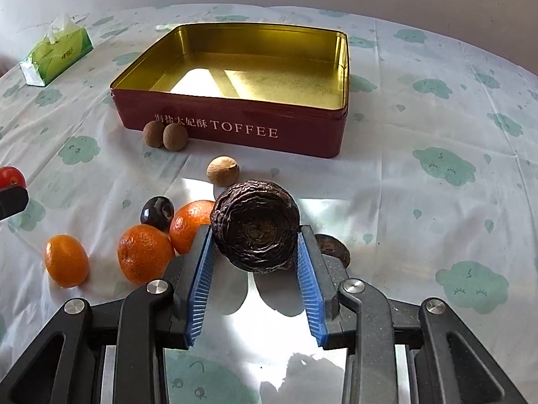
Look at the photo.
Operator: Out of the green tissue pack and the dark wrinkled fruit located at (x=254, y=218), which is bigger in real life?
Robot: green tissue pack
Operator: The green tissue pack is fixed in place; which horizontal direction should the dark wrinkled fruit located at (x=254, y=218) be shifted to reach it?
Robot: left
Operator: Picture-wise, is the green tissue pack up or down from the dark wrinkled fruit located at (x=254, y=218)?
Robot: up
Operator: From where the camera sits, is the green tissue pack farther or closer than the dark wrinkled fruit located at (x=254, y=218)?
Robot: farther
